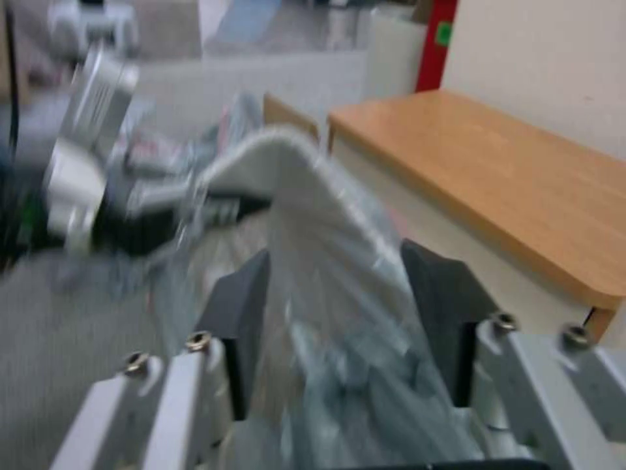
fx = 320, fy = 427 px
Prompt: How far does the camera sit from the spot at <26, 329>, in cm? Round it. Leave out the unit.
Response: 70

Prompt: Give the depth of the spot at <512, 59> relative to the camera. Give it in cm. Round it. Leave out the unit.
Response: 62

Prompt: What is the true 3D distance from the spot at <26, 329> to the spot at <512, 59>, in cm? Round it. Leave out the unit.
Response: 111

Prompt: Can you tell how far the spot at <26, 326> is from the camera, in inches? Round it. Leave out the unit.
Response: 28

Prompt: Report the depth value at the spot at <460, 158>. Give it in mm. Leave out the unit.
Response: 441

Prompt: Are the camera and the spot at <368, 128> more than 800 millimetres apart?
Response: Nope.

